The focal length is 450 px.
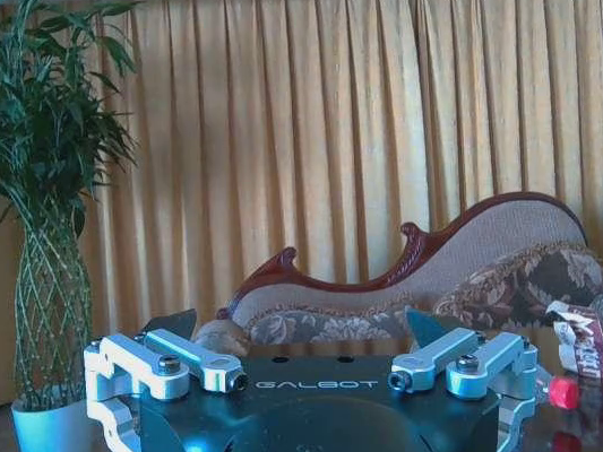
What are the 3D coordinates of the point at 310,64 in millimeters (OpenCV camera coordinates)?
(51, -928, 2546)

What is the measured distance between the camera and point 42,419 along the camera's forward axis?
5.641 ft

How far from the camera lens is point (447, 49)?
2587 mm

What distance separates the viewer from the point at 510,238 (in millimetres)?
1993

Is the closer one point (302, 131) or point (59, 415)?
point (59, 415)

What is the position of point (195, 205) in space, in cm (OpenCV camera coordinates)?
(-61.5, -12.1, 254.8)

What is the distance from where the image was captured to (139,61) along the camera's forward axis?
2493mm

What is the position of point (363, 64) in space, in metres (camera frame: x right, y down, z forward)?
(0.355, -0.925, 2.550)

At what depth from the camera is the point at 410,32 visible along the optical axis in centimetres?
254.1

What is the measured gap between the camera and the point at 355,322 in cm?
179.6

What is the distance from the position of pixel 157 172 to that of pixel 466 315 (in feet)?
5.844

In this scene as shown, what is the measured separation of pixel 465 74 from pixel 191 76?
158.7cm

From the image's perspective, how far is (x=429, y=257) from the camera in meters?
2.063

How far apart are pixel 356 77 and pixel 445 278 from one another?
1.262 m

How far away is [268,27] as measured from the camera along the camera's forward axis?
8.289 ft

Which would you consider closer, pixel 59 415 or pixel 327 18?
pixel 59 415

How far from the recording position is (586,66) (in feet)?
8.713

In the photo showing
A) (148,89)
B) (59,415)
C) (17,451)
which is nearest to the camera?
(59,415)

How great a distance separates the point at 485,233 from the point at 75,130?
1829 millimetres

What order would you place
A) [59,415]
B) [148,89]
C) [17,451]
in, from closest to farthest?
[59,415], [17,451], [148,89]

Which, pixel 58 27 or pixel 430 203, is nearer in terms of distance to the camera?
pixel 58 27

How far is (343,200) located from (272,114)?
642 mm

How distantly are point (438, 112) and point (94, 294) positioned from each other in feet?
7.367
